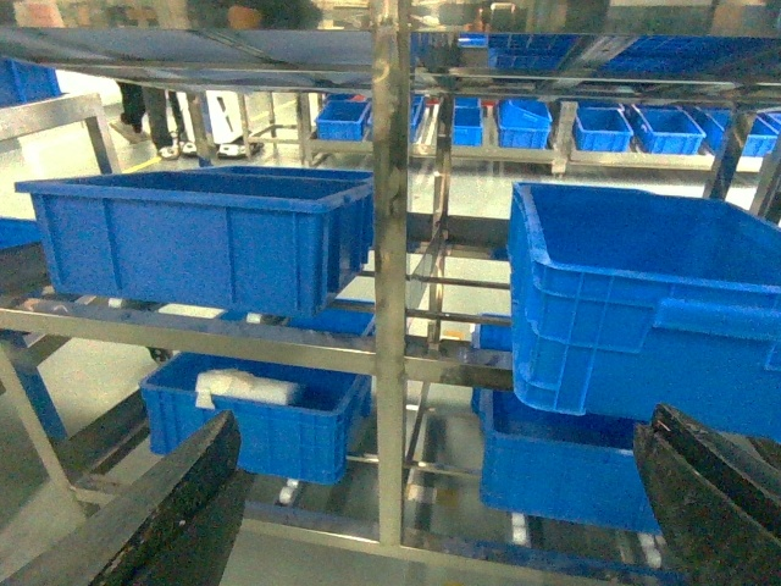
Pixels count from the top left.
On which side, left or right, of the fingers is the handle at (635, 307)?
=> right
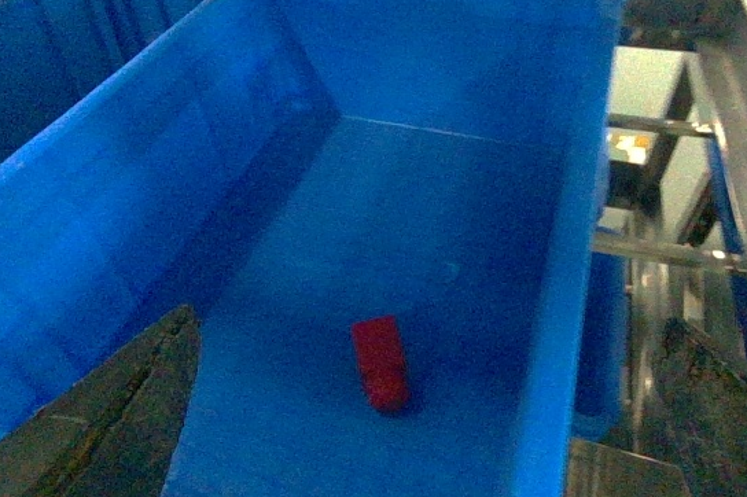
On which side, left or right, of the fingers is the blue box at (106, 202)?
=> left
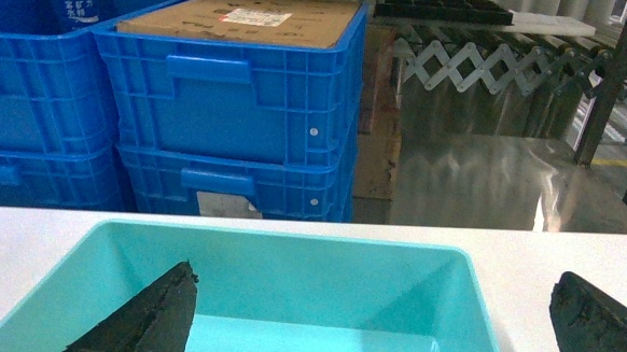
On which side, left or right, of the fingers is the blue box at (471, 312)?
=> right
